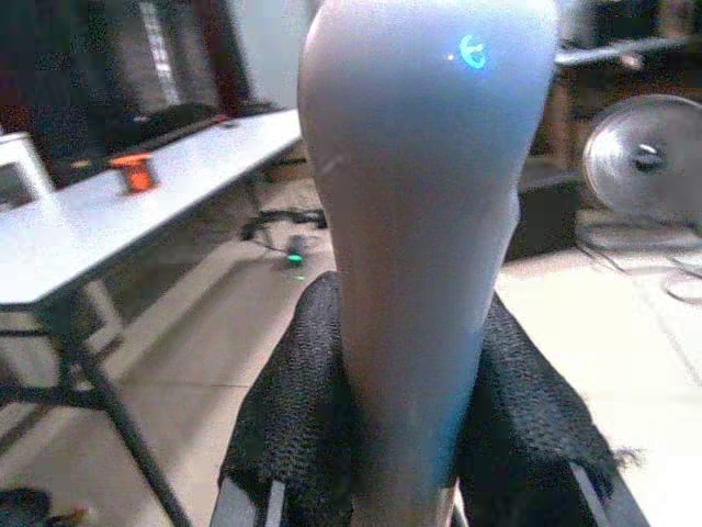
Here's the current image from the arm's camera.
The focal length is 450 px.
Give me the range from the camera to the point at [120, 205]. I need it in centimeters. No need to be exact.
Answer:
approx. 89 cm
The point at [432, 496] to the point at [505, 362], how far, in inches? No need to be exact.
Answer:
approx. 1 in
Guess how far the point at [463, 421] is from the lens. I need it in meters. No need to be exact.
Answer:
approx. 0.07 m
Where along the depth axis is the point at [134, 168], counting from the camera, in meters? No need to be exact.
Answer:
approx. 0.97 m
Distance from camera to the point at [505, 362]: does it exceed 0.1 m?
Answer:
no
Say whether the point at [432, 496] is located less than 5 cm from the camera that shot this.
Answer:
no
